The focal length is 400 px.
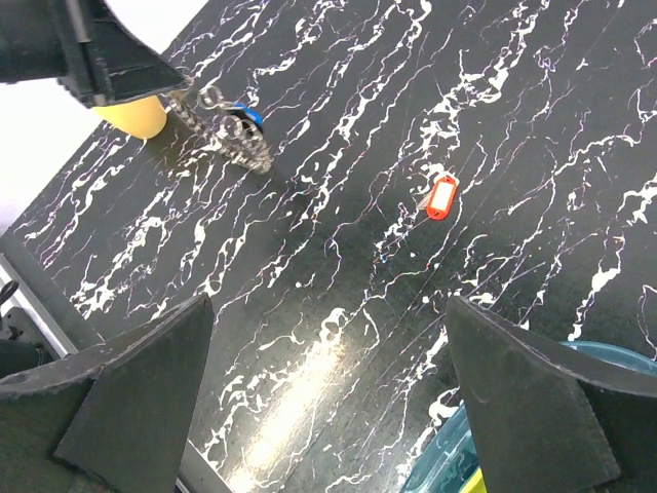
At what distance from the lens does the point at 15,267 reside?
1.945 feet

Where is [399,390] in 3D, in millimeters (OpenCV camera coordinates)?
(62, 129, 369)

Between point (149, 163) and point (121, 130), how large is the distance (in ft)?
0.341

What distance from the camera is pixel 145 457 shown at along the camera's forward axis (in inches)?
3.74

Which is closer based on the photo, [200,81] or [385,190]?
[385,190]

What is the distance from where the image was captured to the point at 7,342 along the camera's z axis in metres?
0.461

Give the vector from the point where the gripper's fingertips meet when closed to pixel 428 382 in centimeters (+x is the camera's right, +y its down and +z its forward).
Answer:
(8.9, 10.0, 21.5)

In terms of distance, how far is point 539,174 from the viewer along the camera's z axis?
0.404 metres

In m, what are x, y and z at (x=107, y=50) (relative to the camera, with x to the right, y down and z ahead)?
(-0.181, -0.161, 0.320)

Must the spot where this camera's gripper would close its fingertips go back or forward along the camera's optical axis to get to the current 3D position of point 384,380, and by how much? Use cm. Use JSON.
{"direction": "forward", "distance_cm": 22.7}

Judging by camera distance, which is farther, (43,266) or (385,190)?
(43,266)

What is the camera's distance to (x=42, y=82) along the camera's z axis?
0.623 m

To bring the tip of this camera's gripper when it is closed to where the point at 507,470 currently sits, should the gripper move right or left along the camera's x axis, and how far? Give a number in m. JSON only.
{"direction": "right", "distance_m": 0.044}

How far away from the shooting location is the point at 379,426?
36.2cm

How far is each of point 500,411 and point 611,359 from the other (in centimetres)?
21.4

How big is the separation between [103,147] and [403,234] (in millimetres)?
504

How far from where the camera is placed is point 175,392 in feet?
0.367

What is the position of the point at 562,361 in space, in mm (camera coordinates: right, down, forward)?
(48, 23, 84)

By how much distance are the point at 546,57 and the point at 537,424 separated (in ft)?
1.612

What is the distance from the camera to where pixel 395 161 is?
46.0 cm

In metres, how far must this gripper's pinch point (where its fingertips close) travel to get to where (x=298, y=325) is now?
0.281

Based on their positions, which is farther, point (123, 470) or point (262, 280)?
point (262, 280)

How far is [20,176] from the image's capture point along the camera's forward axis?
2.176 feet

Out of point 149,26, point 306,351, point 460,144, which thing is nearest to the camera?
point 306,351

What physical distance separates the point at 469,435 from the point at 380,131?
13.39 inches

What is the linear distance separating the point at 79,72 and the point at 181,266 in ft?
0.821

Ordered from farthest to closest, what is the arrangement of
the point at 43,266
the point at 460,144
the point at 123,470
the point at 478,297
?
1. the point at 43,266
2. the point at 460,144
3. the point at 478,297
4. the point at 123,470
